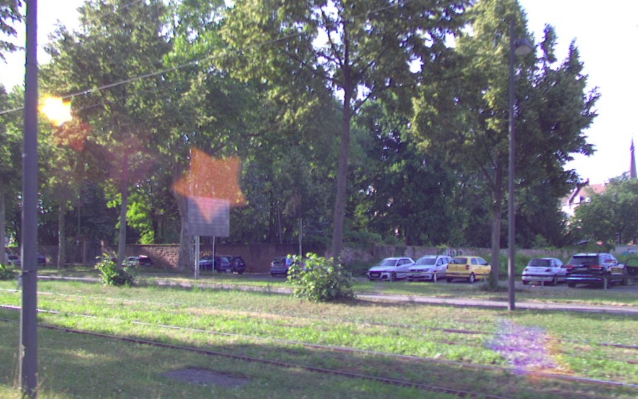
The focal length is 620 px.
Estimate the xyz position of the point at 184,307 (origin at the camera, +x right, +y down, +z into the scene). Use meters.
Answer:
(-3.59, 2.80, 16.14)

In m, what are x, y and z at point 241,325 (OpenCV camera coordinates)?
(-1.45, 2.31, 11.44)

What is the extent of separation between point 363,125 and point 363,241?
1410 inches

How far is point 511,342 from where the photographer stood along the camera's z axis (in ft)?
31.2

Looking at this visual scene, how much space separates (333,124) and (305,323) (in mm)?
8606

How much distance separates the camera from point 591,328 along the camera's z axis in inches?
450

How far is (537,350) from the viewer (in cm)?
894

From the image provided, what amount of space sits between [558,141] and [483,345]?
16.1 meters

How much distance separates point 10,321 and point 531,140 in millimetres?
18051

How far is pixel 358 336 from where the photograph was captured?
10428 mm

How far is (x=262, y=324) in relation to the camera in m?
11.3

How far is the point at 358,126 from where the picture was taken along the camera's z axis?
19.3 metres

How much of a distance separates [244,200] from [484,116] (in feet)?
119

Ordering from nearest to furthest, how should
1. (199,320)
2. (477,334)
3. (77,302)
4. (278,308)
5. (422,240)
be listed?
(477,334) → (199,320) → (278,308) → (77,302) → (422,240)

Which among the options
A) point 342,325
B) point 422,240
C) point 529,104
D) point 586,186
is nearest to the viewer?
point 342,325

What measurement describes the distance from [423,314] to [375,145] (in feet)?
200

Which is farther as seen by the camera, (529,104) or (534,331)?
(529,104)

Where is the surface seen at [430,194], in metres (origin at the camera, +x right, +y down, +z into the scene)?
(12.64, -0.44, 71.19)

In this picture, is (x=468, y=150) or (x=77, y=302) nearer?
(x=77, y=302)

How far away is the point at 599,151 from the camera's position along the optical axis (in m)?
24.4

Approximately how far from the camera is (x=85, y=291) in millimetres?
21743

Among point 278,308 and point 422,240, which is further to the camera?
point 422,240

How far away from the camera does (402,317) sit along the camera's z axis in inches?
533
